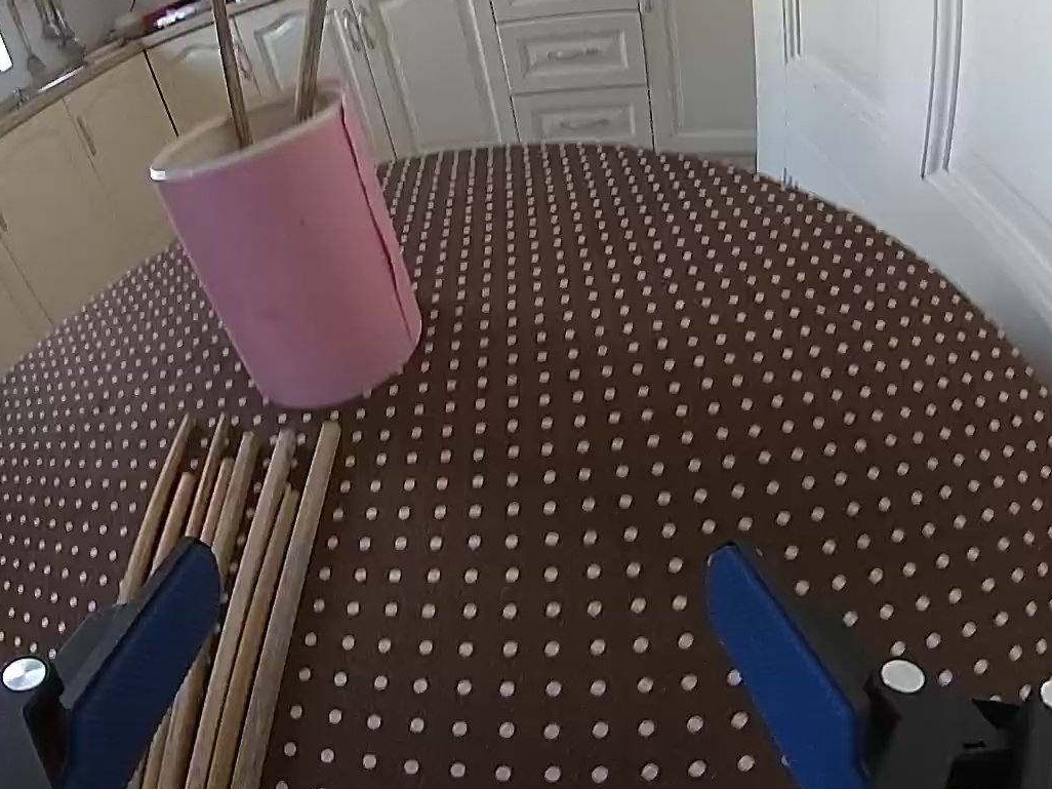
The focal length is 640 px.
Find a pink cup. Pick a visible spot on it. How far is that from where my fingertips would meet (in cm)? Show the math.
Where the fingertips would meet: at (469, 545), depth ≈ 12.9 cm
Pink cup: at (285, 230), depth ≈ 20.5 cm
Forward = object depth − fingertip depth = 20.5 − 12.9 = 7.6 cm
Right of the fingertips ≈ -6.1 cm
Down from the fingertips ≈ -8.4 cm
Distance = √(forward² + right² + down²) = √(7.6² + (-6.1)² + (-8.4)²) = 12.9 cm
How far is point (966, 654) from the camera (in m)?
0.122
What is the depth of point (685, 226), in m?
0.301
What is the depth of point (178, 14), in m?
1.815
